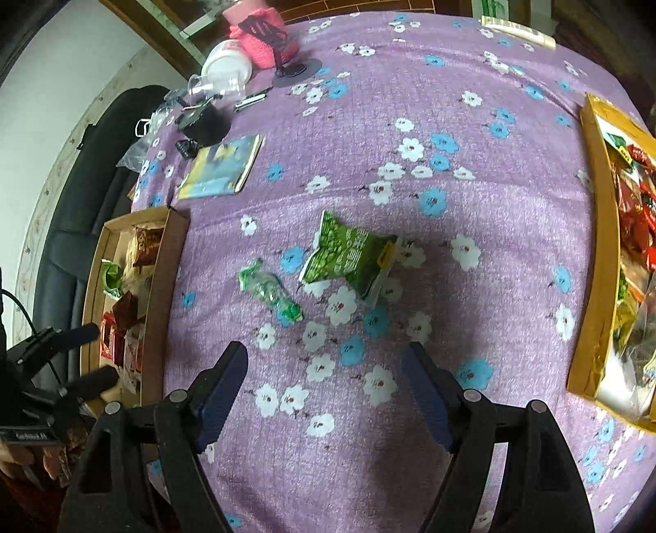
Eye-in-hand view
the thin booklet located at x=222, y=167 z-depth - 26.4 cm
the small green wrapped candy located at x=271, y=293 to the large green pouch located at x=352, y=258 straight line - 7.1 cm
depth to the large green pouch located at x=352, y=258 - 15.6 cm
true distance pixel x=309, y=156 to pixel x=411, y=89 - 14.2 cm
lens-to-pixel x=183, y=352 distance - 22.2 cm
